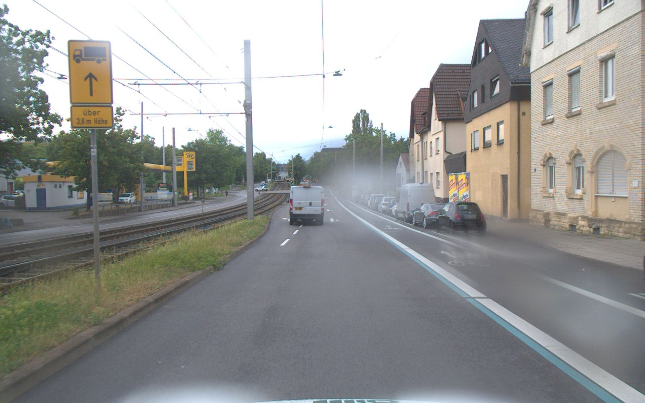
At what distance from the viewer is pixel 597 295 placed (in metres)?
9.10

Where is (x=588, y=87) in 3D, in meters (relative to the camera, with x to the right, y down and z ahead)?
(10.38, -4.20, 21.60)

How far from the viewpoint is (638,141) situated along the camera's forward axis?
18.1 m

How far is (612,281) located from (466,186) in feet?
107

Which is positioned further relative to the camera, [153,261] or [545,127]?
[545,127]

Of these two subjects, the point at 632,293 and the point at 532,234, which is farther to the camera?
the point at 532,234

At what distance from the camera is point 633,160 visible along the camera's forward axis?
60.6 ft

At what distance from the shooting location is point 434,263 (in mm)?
13376

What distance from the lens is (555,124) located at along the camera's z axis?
24823 millimetres

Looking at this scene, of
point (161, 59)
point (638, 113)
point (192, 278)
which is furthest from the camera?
point (638, 113)

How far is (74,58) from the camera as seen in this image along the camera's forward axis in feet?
26.2

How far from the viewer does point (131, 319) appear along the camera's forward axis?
21.5ft

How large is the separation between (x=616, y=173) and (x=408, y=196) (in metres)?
16.9

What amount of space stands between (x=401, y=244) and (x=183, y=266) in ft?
32.5

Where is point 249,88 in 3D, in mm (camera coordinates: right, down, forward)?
(-4112, -5519, 28616)

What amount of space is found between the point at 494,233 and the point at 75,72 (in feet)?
65.8

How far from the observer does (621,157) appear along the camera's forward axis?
1966 centimetres

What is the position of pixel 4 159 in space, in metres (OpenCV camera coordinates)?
(-18.72, -2.14, 31.39)

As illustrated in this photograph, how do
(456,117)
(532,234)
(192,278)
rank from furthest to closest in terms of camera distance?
(456,117) → (532,234) → (192,278)

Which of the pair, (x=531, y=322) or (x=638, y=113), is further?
(x=638, y=113)

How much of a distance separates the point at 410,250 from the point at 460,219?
857 cm

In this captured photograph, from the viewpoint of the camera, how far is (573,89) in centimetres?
2319

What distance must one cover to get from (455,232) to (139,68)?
19.0 metres
